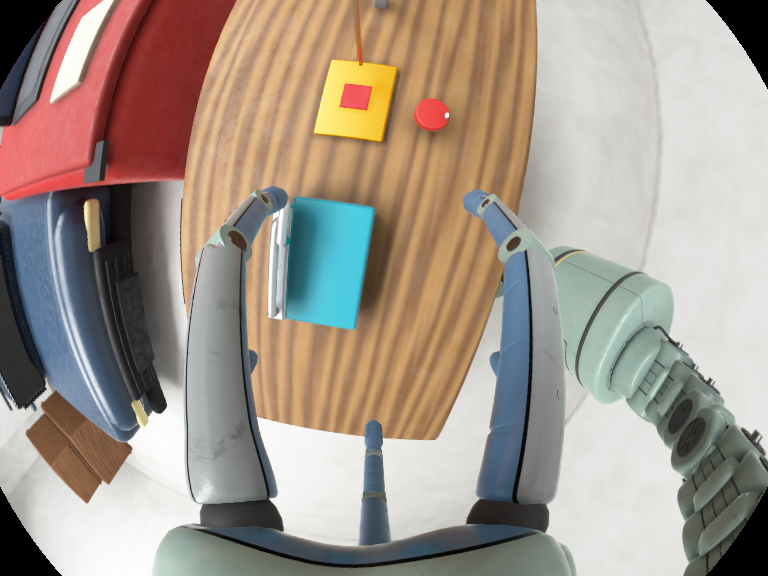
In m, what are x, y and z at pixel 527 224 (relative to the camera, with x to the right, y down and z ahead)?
(0.838, -0.371, 1.333)

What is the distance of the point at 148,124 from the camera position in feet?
1.32

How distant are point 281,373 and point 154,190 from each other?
158.8 cm

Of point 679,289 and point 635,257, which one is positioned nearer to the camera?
point 679,289

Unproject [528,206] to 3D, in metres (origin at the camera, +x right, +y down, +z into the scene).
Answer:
(0.836, -0.472, 1.298)

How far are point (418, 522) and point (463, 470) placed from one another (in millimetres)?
1571

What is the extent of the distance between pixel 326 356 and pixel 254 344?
191 mm

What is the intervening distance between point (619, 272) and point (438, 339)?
1.469ft

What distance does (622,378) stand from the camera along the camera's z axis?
314mm

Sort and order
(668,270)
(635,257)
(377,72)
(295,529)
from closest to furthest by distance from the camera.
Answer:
(377,72)
(668,270)
(635,257)
(295,529)

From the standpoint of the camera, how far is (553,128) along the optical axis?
1.13 meters

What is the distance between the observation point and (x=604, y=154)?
1169 millimetres

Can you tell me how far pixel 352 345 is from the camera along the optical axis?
605mm

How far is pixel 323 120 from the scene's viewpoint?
428mm

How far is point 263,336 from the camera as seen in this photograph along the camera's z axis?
0.59 m

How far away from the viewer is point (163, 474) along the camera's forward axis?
7.683ft

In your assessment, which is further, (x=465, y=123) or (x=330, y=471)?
(x=330, y=471)

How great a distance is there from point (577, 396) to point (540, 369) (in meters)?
2.78

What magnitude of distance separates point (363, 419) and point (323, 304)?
41.0cm

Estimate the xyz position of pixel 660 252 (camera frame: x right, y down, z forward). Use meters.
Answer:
(2.242, -0.288, 1.238)

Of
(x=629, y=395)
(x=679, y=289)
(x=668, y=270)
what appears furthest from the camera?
(x=668, y=270)

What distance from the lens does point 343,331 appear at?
59.1 centimetres

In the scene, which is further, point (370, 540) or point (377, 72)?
point (377, 72)
